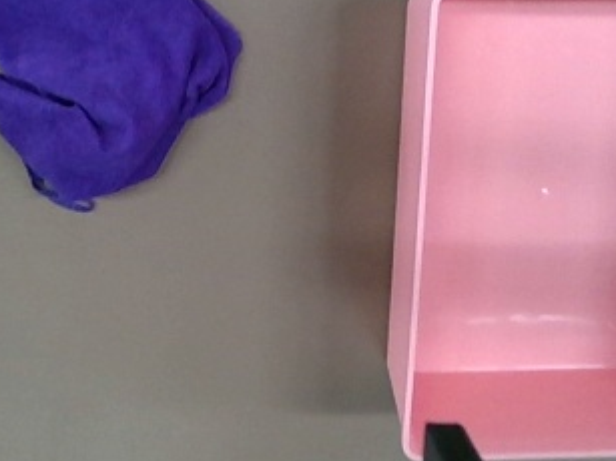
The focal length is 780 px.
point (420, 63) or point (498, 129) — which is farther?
point (498, 129)

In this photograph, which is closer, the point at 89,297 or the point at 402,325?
the point at 402,325

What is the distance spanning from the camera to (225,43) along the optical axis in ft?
1.75

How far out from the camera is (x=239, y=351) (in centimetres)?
62.6

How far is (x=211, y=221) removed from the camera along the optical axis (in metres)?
0.59

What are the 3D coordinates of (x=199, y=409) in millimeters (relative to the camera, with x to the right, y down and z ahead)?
(-89, 144, 641)

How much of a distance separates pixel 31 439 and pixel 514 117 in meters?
0.46

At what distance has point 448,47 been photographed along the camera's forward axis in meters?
0.56

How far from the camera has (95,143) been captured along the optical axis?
505 mm

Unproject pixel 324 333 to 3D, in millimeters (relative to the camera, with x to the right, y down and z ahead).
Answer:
(12, 81, 627)

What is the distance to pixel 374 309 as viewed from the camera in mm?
624

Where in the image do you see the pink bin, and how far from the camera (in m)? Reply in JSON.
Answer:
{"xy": [602, 215], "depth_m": 0.617}

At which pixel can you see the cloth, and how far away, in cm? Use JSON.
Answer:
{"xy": [101, 55], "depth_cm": 51.1}

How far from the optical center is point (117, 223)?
579 mm

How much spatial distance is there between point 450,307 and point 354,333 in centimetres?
7.9

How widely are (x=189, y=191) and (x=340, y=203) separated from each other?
11.3 cm

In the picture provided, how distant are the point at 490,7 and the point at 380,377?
0.30m

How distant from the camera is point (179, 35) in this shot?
0.51 metres

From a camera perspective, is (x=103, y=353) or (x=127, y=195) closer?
(x=127, y=195)
